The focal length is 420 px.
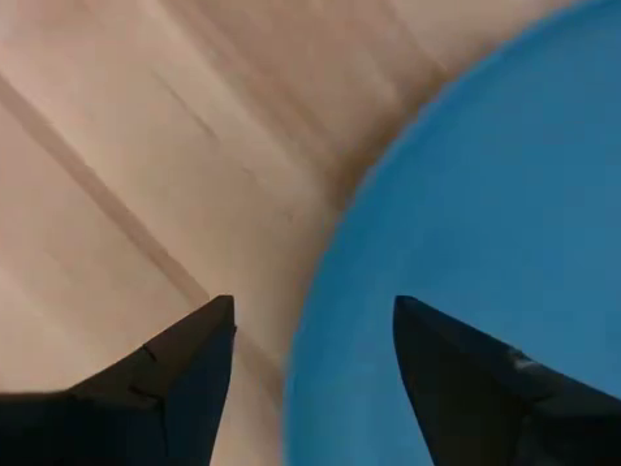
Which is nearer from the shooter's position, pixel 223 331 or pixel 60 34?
pixel 223 331

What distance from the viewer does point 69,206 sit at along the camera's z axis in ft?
0.42

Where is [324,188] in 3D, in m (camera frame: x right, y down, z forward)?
(0.004, -0.015, 0.141)

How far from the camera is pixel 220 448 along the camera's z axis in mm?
156

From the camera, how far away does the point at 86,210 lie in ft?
0.43

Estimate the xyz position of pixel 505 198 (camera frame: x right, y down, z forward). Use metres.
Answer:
(0.060, -0.011, 0.135)

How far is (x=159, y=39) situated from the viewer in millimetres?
123

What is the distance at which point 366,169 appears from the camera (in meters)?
0.14

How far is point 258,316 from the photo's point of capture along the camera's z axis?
147 mm

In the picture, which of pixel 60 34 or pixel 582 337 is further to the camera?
pixel 582 337

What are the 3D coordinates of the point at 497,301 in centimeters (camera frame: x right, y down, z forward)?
(6.0, 2.2, 14.1)

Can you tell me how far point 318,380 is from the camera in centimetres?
14.0

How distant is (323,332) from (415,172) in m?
0.06

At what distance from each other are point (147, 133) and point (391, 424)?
0.421ft

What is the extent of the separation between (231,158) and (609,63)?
0.12 metres

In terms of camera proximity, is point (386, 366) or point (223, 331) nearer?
point (223, 331)

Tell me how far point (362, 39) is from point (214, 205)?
0.232ft

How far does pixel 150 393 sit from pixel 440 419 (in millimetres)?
55

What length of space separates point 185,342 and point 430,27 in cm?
12.1

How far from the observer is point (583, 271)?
5.60 inches

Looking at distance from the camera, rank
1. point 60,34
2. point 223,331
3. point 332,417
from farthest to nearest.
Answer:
point 332,417 > point 60,34 > point 223,331

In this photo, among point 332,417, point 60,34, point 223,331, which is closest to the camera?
point 223,331

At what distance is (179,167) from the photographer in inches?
5.21
